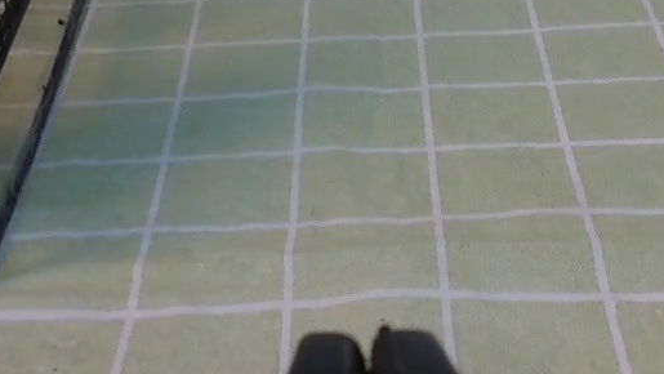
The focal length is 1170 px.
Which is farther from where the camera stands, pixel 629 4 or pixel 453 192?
pixel 629 4

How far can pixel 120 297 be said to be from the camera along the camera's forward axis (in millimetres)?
371

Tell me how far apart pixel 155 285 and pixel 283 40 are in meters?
0.153

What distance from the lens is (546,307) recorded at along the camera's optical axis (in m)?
0.354

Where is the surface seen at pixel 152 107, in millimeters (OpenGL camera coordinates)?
(-70, 31, -454)

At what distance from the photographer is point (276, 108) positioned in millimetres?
448

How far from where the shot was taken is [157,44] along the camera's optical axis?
49.3cm

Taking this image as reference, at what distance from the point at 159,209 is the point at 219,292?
0.164 ft

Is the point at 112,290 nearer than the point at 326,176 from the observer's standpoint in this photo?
Yes

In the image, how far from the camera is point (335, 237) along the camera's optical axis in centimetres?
38.5

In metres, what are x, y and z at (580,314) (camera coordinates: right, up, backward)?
(0.074, -0.038, -0.351)

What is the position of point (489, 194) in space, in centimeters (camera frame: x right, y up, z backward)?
(5.3, -0.2, -39.8)

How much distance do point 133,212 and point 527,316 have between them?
14.1 centimetres

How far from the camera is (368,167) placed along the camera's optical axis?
16.34 inches

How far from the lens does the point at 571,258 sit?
370 mm

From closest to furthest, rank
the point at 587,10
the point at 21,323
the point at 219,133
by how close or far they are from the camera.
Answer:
the point at 21,323 → the point at 219,133 → the point at 587,10

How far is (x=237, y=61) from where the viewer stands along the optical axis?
1.571 ft

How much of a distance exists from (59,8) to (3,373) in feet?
0.729

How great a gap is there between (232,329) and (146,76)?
15.5 cm

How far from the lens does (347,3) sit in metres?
0.510

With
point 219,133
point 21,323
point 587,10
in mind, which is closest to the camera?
point 21,323

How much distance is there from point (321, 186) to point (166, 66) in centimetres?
10.8
